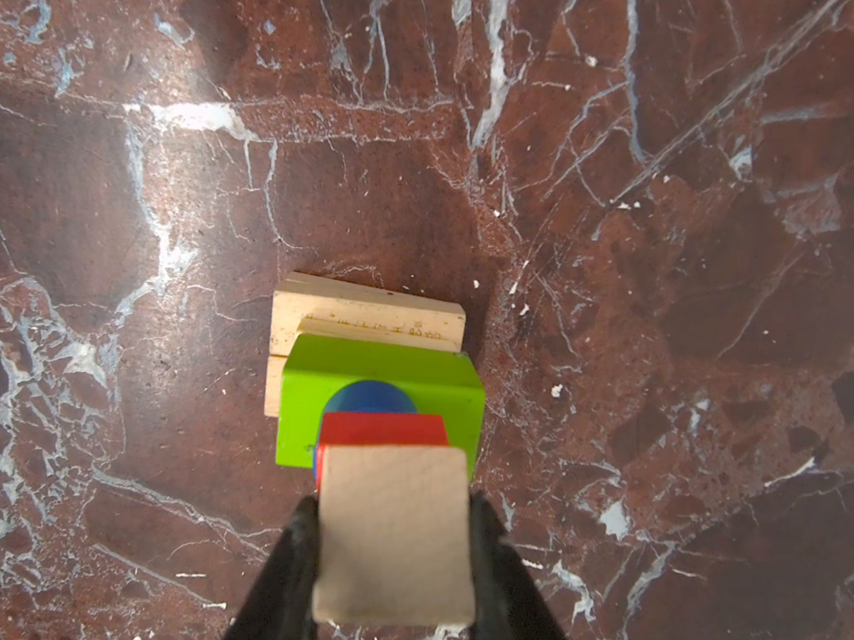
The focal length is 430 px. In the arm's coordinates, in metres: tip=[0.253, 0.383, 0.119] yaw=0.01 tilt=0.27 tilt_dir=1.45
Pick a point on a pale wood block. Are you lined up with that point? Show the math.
Pale wood block: pixel (397, 572)
Going straight down, the gripper lands at: (381, 515)
Offset right in the image ≈ 0.003 m
Offset up in the image ≈ -0.001 m
Image right, in the arm's axes = (cos(yaw), sin(yaw)) = (cos(0.01), sin(0.01)) = (1.000, 0.010)
Image up, in the arm's axes = (-sin(yaw), cos(yaw)) = (-0.010, 1.000)
Move = offset right * image right + offset up * image up = 0.003 * (1.000, 0.010) + (-0.001) * (-0.010, 1.000) = (0.003, -0.001) m
New position = tip + move = (0.253, 0.383) + (0.003, -0.001) = (0.256, 0.382) m
Length of the move = sqrt(0.003^2 + (-0.001)^2) = 0.003 m
Lined up (within 0.02 m)? 0.003 < 0.02, so yes
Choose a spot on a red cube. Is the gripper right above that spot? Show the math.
Red cube: pixel (384, 429)
Going straight down, the gripper lands at: (381, 515)
Offset right in the image ≈ 0.001 m
Offset up in the image ≈ 0.014 m
Image right, in the arm's axes = (cos(yaw), sin(yaw)) = (cos(0.01), sin(0.01)) = (1.000, 0.010)
Image up, in the arm's axes = (-sin(yaw), cos(yaw)) = (-0.010, 1.000)
Move = offset right * image right + offset up * image up = 0.001 * (1.000, 0.010) + 0.014 * (-0.010, 1.000) = (0.001, 0.014) m
New position = tip + move = (0.253, 0.383) + (0.001, 0.014) = (0.254, 0.397) m
Length of the move = sqrt(0.001^2 + 0.014^2) = 0.014 m
Lined up (within 0.02 m)? 0.014 < 0.02, so yes
